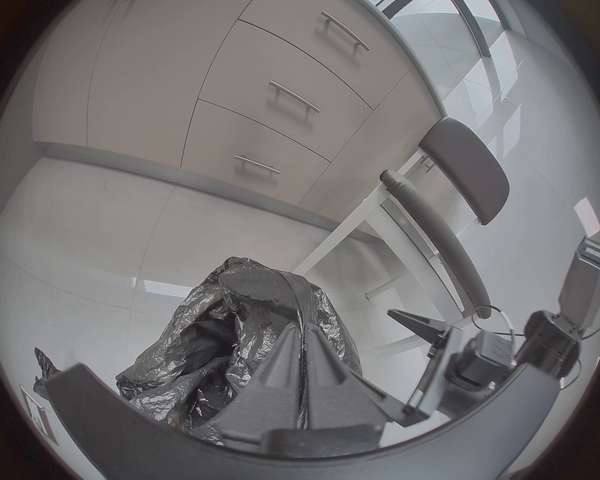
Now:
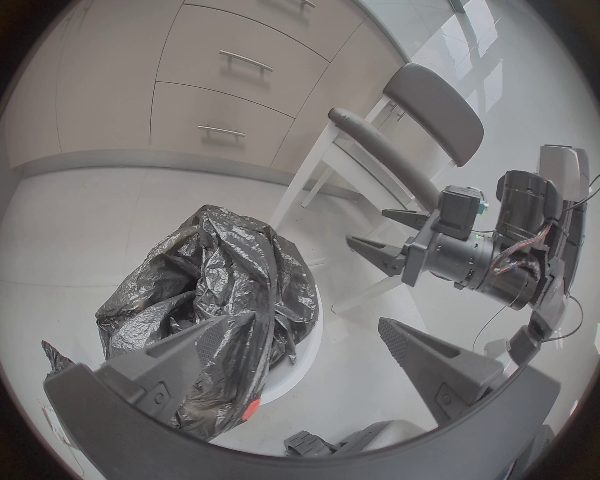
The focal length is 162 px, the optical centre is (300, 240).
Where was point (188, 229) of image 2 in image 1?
[222, 289]
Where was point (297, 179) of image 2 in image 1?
[337, 235]
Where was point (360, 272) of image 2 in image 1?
[373, 321]
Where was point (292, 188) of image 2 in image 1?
[329, 242]
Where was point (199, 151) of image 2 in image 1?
[231, 179]
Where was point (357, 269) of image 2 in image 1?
[370, 319]
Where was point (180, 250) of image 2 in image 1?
[212, 313]
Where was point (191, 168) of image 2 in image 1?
[218, 193]
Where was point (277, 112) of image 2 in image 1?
[315, 154]
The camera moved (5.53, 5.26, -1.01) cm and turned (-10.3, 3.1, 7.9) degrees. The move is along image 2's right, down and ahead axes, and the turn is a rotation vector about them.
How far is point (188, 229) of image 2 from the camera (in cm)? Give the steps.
In image 1: (222, 289)
Lens distortion: too large to triangulate
Estimated depth ≈ 18.6 cm
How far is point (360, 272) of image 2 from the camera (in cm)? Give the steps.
In image 1: (373, 321)
Lens distortion: too large to triangulate
Estimated depth ≈ 74.3 cm
